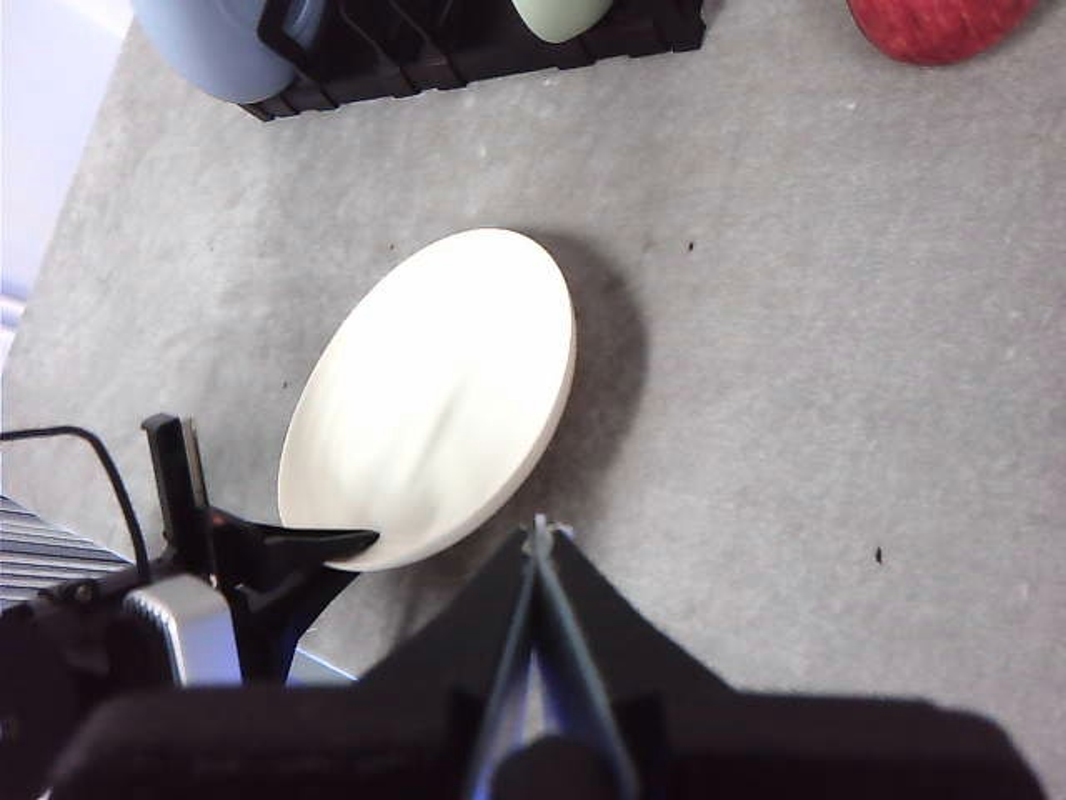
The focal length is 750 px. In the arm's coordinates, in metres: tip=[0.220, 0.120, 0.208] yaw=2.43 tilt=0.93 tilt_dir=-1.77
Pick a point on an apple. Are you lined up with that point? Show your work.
Apple: pixel (920, 32)
Spot straight below the gripper: (829, 638)
Offset right in the image ~ 0.077 m
Offset up in the image ~ 0.214 m
Image right, in the arm's axes = (cos(yaw), sin(yaw)) = (cos(2.43), sin(2.43)) = (-0.757, 0.653)
Image up, in the arm's axes = (-sin(yaw), cos(yaw)) = (-0.653, -0.757)
Move = offset right * image right + offset up * image up = 0.077 * (-0.757, 0.653) + 0.214 * (-0.653, -0.757) = (-0.198, -0.112) m
New position = tip + move = (0.220, 0.120) + (-0.198, -0.112) = (0.022, 0.008) m
Distance to move = sqrt((-0.198)**2 + (-0.112)**2) = 0.227 m
Lined up (within 0.02 m)? 0.227 >= 0.02, so no
